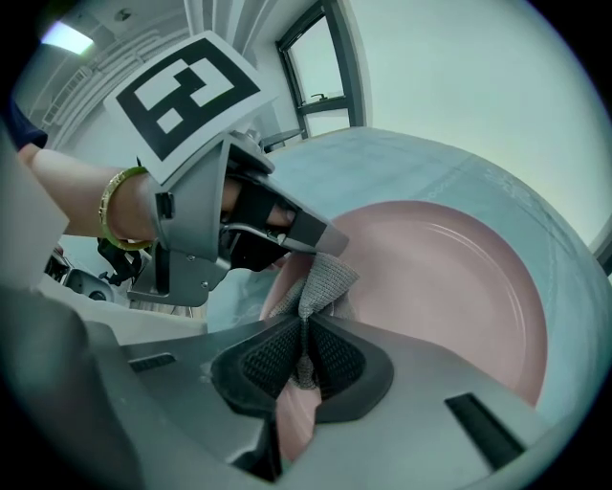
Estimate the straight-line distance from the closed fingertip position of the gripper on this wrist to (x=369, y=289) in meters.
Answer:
0.071

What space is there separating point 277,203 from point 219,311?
15.4cm

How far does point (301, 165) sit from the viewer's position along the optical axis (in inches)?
14.63

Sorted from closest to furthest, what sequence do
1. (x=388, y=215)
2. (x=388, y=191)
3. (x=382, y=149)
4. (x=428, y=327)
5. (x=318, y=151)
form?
(x=428, y=327)
(x=388, y=215)
(x=388, y=191)
(x=382, y=149)
(x=318, y=151)

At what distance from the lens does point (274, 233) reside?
0.095 m

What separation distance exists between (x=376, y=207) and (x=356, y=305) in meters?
0.103

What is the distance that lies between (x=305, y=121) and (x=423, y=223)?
201.0 cm

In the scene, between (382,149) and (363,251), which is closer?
(363,251)

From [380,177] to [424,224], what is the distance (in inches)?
5.80

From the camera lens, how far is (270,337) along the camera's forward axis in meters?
0.072

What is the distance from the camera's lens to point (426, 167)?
0.225 meters

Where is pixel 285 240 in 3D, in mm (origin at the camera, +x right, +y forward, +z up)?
(-13, 95, 3)

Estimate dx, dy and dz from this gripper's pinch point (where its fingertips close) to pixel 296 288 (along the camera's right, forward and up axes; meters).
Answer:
(0.001, 0.008, 0.018)

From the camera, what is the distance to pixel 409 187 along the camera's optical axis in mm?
200

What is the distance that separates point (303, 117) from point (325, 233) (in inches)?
79.99

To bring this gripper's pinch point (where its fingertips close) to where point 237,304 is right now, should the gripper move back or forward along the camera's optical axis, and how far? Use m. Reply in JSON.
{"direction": "forward", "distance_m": 0.047}

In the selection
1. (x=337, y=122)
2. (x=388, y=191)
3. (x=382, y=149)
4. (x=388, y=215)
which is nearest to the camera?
(x=388, y=215)

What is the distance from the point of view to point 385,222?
149mm

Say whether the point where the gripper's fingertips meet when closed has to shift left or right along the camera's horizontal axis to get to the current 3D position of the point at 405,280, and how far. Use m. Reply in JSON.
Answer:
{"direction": "right", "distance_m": 0.103}

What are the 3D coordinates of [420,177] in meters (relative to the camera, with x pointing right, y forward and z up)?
(0.212, 0.210, 0.125)

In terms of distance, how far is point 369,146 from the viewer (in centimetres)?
35.6

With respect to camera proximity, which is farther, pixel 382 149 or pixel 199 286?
pixel 382 149

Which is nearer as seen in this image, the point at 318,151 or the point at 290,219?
the point at 290,219

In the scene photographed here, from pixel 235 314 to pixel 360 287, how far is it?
0.453ft

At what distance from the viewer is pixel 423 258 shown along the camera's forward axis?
0.407 ft

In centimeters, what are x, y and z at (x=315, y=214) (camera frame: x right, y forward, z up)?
(0.7, 9.8, 2.1)

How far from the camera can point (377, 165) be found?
0.893 feet
